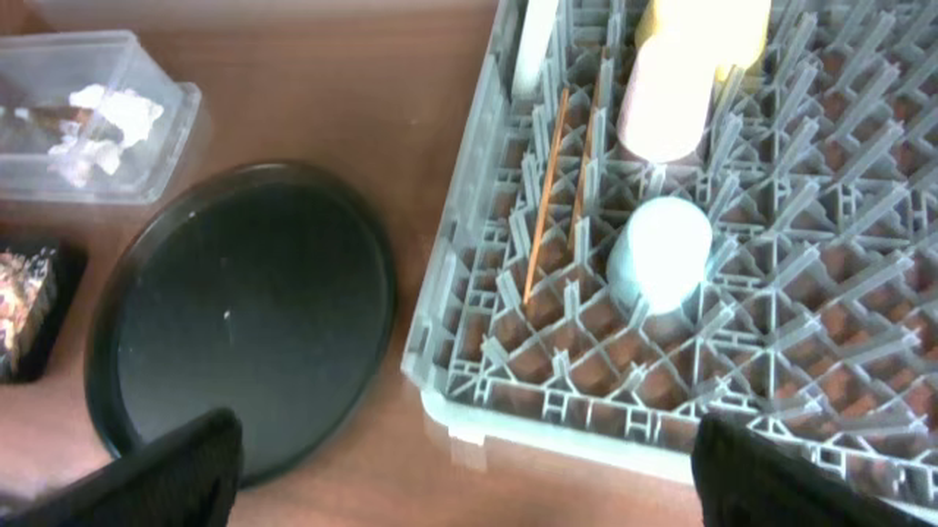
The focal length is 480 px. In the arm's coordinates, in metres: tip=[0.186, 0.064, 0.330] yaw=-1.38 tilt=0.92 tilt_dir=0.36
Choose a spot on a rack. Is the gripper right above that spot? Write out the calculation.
Rack: pixel (438, 395)
Where the gripper would land: (552, 487)
Error right in the image ≈ -0.088 m
Error up in the image ≈ 0.070 m
Image right, in the arm's axes = (cos(yaw), sin(yaw)) = (cos(-1.38), sin(-1.38)) = (0.190, -0.982)
Image up, in the arm's axes = (-sin(yaw), cos(yaw)) = (0.982, 0.190)
Move = error right * image right + error up * image up = -0.088 * (0.190, -0.982) + 0.070 * (0.982, 0.190) = (0.052, 0.100) m
Goal = tip + move = (0.186, 0.064) + (0.052, 0.100) = (0.238, 0.164) m
Distance to move = sqrt(0.052^2 + 0.100^2) = 0.113 m
Lined up (within 0.02 m)? 0.113 >= 0.02, so no
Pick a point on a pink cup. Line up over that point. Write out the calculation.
Pink cup: pixel (673, 95)
Where the gripper would land: (552, 487)
Error right in the image ≈ 0.120 m
Error up in the image ≈ 0.270 m
Image right, in the arm's axes = (cos(yaw), sin(yaw)) = (cos(-1.38), sin(-1.38)) = (0.190, -0.982)
Image up, in the arm's axes = (-sin(yaw), cos(yaw)) = (0.982, 0.190)
Move = error right * image right + error up * image up = 0.120 * (0.190, -0.982) + 0.270 * (0.982, 0.190) = (0.288, -0.067) m
Goal = tip + move = (0.186, 0.064) + (0.288, -0.067) = (0.474, -0.003) m
Distance to move = sqrt(0.288^2 + (-0.067)^2) = 0.296 m
Lined up before moving (within 0.02 m)? 0.296 >= 0.02, so no
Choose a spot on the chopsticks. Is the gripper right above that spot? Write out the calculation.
Chopsticks: pixel (545, 191)
Where the gripper would land: (552, 487)
Error right in the image ≈ 0.015 m
Error up in the image ≈ 0.263 m
Image right, in the arm's axes = (cos(yaw), sin(yaw)) = (cos(-1.38), sin(-1.38)) = (0.190, -0.982)
Image up, in the arm's axes = (-sin(yaw), cos(yaw)) = (0.982, 0.190)
Move = error right * image right + error up * image up = 0.015 * (0.190, -0.982) + 0.263 * (0.982, 0.190) = (0.261, 0.035) m
Goal = tip + move = (0.186, 0.064) + (0.261, 0.035) = (0.447, 0.099) m
Distance to move = sqrt(0.261^2 + 0.035^2) = 0.263 m
Lined up (within 0.02 m)? 0.263 >= 0.02, so no
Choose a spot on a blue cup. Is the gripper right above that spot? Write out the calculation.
Blue cup: pixel (663, 252)
Where the gripper would land: (552, 487)
Error right in the image ≈ 0.095 m
Error up in the image ≈ 0.147 m
Image right, in the arm's axes = (cos(yaw), sin(yaw)) = (cos(-1.38), sin(-1.38)) = (0.190, -0.982)
Image up, in the arm's axes = (-sin(yaw), cos(yaw)) = (0.982, 0.190)
Move = error right * image right + error up * image up = 0.095 * (0.190, -0.982) + 0.147 * (0.982, 0.190) = (0.162, -0.065) m
Goal = tip + move = (0.186, 0.064) + (0.162, -0.065) = (0.348, -0.001) m
Distance to move = sqrt(0.162^2 + (-0.065)^2) = 0.175 m
Lined up (within 0.02 m)? 0.175 >= 0.02, so no
